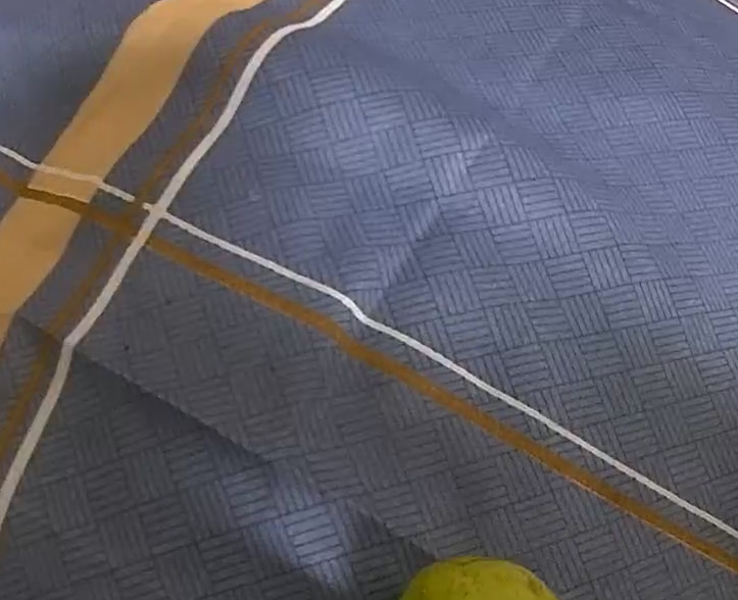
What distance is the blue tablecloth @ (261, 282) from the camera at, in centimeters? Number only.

14.5

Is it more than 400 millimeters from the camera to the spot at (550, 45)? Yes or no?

no

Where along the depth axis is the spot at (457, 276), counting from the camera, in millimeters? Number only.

149

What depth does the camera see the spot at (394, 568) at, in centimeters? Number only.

11.9

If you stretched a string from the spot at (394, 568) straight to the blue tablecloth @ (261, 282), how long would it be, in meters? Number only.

0.071

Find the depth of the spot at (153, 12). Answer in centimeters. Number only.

18.5

